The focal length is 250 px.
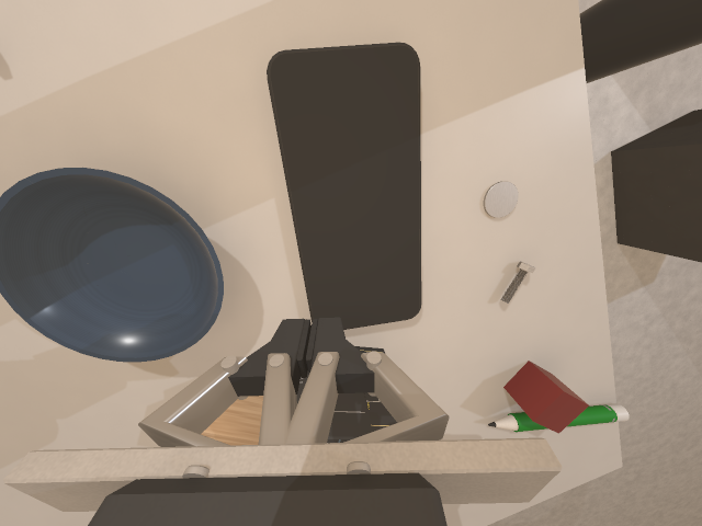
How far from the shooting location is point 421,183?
15.2 cm

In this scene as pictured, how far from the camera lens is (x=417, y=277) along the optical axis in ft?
0.536

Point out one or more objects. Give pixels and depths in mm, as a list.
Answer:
- phone (353, 176): 138 mm
- bowl (106, 265): 142 mm
- bolt (517, 281): 176 mm
- cube (544, 397): 190 mm
- marker (585, 418): 227 mm
- coin (500, 199): 159 mm

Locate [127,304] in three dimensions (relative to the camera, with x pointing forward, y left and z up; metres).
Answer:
(0.151, 0.136, -0.025)

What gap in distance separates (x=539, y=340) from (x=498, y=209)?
0.409ft

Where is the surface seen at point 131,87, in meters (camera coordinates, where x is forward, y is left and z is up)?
(0.120, 0.107, 0.086)

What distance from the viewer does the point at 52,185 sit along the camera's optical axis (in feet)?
0.375

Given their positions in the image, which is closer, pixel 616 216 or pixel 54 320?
pixel 54 320

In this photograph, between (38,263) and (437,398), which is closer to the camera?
(38,263)

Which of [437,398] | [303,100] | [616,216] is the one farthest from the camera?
[616,216]

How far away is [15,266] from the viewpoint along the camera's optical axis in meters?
0.125

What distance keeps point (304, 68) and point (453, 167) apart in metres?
0.097

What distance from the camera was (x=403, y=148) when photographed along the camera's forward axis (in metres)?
0.136

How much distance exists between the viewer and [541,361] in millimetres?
214

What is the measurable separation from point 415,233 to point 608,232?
164.2 centimetres

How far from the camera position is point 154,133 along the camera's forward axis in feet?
0.417

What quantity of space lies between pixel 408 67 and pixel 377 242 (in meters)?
0.091

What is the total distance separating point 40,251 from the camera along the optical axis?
0.129 meters
